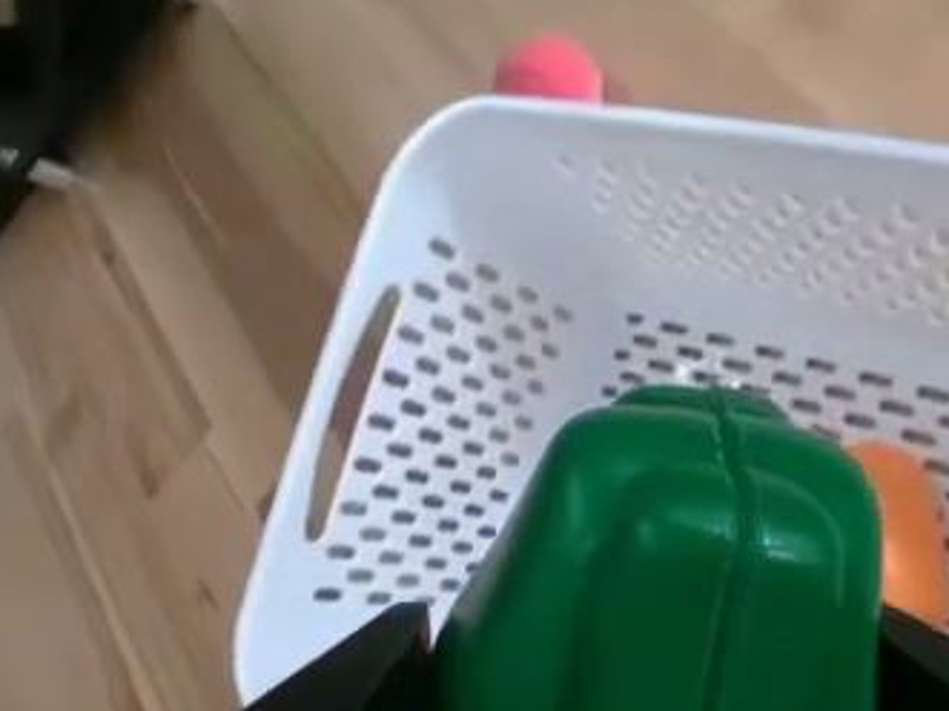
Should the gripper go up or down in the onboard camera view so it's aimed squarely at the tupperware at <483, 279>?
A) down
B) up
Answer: B
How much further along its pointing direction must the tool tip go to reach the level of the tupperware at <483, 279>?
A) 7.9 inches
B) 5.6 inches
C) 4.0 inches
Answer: B
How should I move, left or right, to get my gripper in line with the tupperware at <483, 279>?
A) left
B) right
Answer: A
